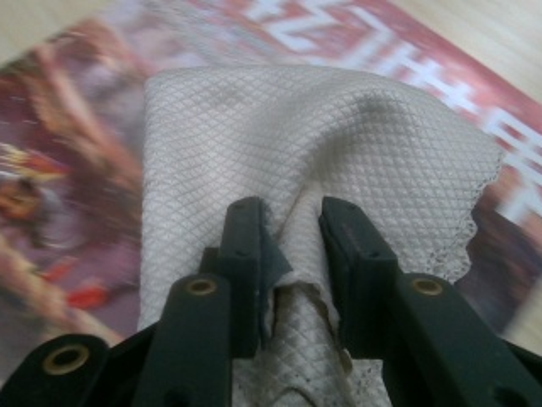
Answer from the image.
For this image, determine the depth of the spot at pixel (231, 211).
A) 4.1 cm
B) 5.9 cm
C) 8.6 cm
D) 2.8 cm
C
What's the depth to the spot at pixel (153, 226)?
A) 28.2 cm
B) 13.1 cm
C) 8.9 cm
D) 19.2 cm
C
From the camera, how far is the spot at pixel (160, 109)?
A) 2.5 cm
B) 10.2 cm
C) 5.0 cm
D) 20.9 cm
B
Please tell me the depth of the spot at pixel (149, 273) as seen from the camera.
A) 18.3 cm
B) 8.7 cm
B
Figure out whether the spot at pixel (60, 156) or the spot at pixel (226, 167) is nearer the camera.
A) the spot at pixel (226, 167)
B) the spot at pixel (60, 156)
A
What depth would a depth sensor at the camera report for the spot at pixel (527, 287)?
A) 3.2 cm
B) 12.4 cm
C) 7.9 cm
D) 5.1 cm
B
